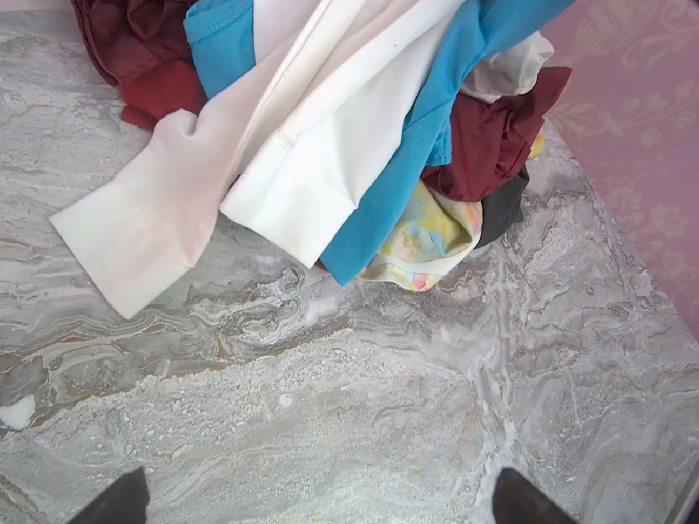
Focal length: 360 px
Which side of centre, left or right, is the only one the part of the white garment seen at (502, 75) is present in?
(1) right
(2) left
1
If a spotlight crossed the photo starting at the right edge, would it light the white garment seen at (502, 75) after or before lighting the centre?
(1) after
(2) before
2
